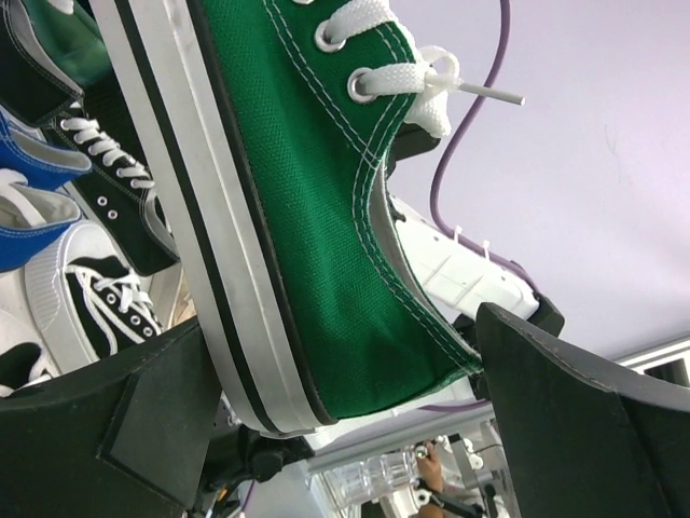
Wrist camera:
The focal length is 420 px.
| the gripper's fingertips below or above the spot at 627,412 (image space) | Above. |
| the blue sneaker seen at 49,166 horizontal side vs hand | Left. |
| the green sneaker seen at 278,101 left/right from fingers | 1.9 cm left. |
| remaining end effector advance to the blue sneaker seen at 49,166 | 19.7 cm. |
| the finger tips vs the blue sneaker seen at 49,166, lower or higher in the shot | Lower. |
